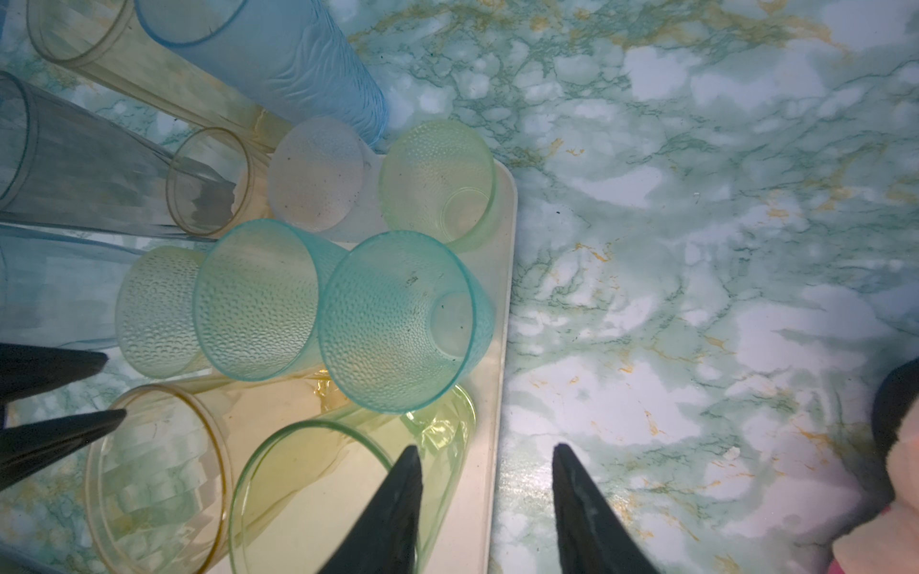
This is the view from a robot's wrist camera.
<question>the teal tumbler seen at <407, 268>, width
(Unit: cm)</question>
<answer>Roughly 8.1 cm</answer>
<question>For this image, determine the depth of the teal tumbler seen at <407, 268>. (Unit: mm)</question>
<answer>Roughly 152 mm</answer>
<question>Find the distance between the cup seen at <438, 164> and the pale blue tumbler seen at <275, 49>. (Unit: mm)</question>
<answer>Roughly 105 mm</answer>
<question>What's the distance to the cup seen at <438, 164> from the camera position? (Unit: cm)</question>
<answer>Roughly 19.1 cm</answer>
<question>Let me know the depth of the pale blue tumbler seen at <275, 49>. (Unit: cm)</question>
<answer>Roughly 17.7 cm</answer>
